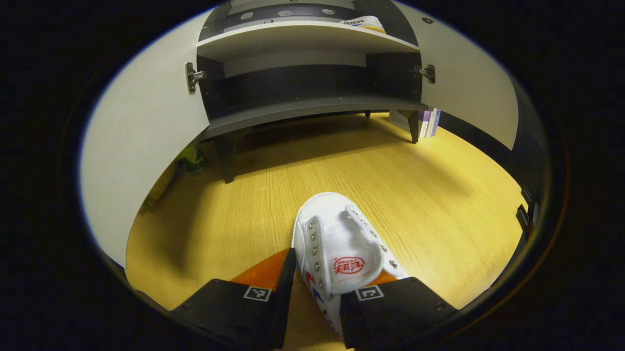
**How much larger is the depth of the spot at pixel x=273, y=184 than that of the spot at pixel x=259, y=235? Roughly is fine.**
3 inches

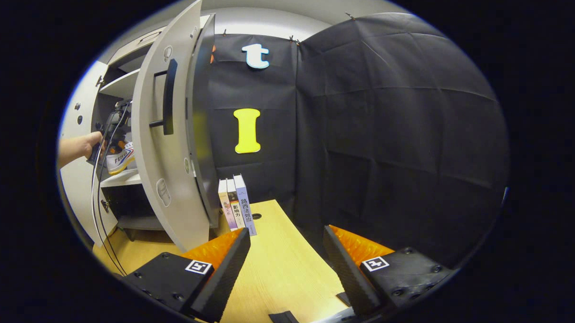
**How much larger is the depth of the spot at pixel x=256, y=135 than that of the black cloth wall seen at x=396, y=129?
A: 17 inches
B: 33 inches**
A: 17 inches

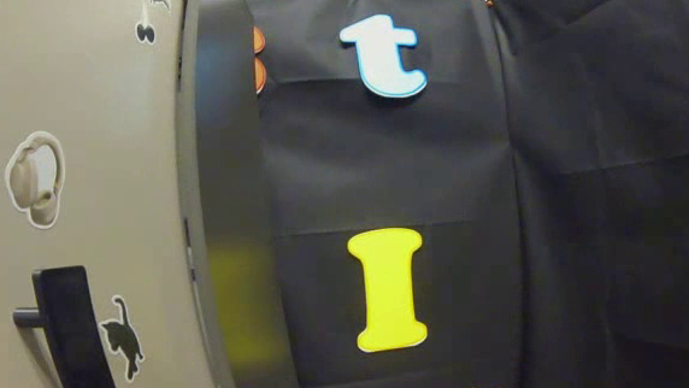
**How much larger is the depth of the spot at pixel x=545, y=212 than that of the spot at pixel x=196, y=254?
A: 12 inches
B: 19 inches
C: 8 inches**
B: 19 inches

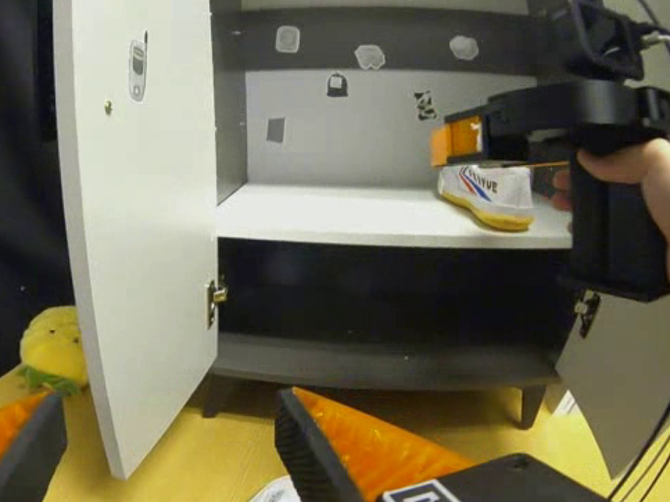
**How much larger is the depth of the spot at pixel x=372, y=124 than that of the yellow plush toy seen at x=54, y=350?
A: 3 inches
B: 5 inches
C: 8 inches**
B: 5 inches

